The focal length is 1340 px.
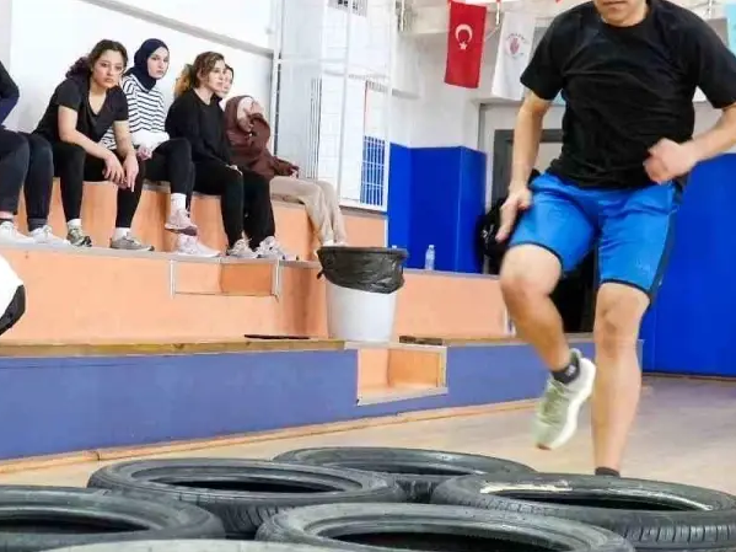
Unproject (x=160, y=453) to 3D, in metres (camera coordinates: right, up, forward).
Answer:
(-0.66, -0.56, 4.21)

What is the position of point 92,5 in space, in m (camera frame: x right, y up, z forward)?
(-1.46, 1.44, 7.04)

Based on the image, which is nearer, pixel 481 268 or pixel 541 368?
pixel 541 368

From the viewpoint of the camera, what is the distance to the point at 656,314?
10714mm

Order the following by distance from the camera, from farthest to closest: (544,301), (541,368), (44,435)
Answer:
1. (541,368)
2. (44,435)
3. (544,301)

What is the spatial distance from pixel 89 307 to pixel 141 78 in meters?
1.66

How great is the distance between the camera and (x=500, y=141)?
37.1 feet

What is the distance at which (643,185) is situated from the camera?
2968 mm

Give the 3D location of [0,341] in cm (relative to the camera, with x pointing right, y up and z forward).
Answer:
(-113, -20, 402)

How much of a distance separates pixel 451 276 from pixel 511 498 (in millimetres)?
5910

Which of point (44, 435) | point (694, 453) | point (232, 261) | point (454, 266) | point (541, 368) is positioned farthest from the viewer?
point (454, 266)

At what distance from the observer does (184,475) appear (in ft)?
8.55

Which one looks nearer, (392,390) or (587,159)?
(587,159)

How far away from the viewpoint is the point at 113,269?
5230 millimetres

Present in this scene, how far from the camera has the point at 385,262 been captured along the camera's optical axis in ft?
20.9

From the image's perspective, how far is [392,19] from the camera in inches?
372

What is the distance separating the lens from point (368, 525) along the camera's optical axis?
2.10 m

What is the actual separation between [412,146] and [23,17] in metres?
4.82

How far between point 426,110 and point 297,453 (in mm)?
8015

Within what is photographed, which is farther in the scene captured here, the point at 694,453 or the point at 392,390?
the point at 392,390

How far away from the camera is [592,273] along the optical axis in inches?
439

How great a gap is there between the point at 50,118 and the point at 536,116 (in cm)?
301

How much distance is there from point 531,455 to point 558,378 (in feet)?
5.76
